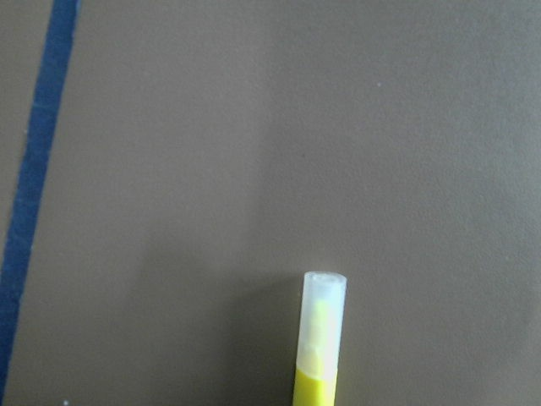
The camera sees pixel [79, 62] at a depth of 14.0 centimeters.
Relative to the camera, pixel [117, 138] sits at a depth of 14.3 centimeters.
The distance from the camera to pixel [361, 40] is 14.2 centimeters.
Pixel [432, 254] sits 15.1 centimeters from the camera.
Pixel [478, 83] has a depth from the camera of 14.5 centimeters.
